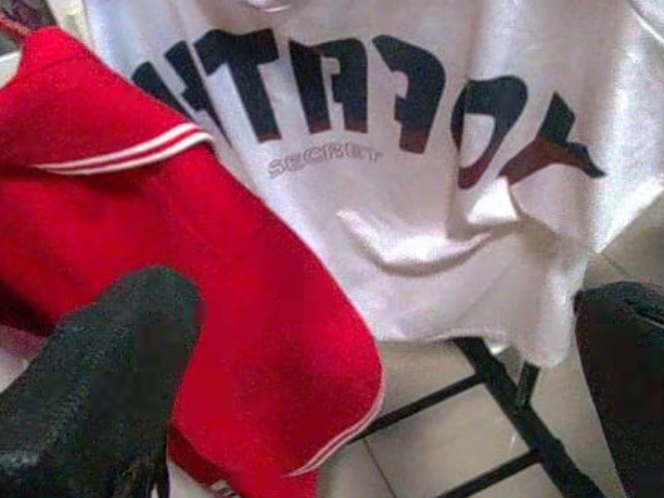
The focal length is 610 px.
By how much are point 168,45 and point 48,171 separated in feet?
0.731

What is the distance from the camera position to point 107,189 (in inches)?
9.23

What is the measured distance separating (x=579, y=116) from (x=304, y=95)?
183 millimetres

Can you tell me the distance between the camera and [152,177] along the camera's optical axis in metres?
0.230

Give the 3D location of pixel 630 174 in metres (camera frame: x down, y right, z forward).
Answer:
(-0.043, 0.173, 0.350)

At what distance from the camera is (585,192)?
1.217 feet

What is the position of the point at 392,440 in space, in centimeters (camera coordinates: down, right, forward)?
(28.5, 9.0, 89.8)

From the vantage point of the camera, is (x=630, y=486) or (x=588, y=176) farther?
(x=588, y=176)

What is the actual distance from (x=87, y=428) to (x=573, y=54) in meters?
0.331

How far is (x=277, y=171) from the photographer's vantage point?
18.94 inches

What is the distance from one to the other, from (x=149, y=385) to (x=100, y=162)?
155 mm

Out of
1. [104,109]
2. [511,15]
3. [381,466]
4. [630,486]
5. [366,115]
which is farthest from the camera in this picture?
[381,466]

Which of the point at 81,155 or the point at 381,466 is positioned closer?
the point at 81,155

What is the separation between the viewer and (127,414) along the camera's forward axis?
0.242 feet

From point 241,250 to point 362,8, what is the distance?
183 millimetres

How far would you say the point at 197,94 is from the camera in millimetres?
442

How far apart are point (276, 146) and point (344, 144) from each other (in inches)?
2.09

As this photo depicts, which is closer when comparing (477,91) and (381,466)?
(477,91)

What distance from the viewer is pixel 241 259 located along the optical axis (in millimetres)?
259

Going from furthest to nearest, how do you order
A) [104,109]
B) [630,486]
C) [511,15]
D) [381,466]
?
[381,466] > [511,15] > [104,109] > [630,486]

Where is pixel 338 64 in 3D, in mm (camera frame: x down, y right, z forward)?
(-120, 5, 399)

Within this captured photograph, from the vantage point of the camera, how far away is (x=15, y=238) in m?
0.248

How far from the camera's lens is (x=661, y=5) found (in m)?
0.289
